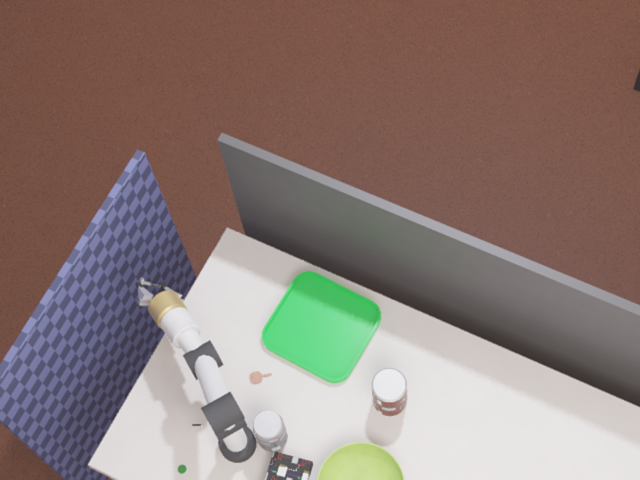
Question: distance from camera to the tray located at column 321, row 326? (in m) Answer in a sentence.
Answer: I'd estimate 2.58 m.

Question: how far apart the jar located at column 270, row 430 and point column 461, row 335
(in m) Tell me briefly.
Answer: Roughly 0.48 m.

Question: What's the z-distance of the jar located at column 270, row 430 from the camera? (in m) Tell me briefly.
Answer: About 2.38 m.

Question: How far away from the viewer does the can located at column 389, row 391 sit? (in m) Tell me briefly.
Answer: Depth: 2.39 m.

Question: How far into the scene is point column 69, row 204, counting from the camera? (in m) Tell me briefly.
Answer: Maybe 3.56 m.

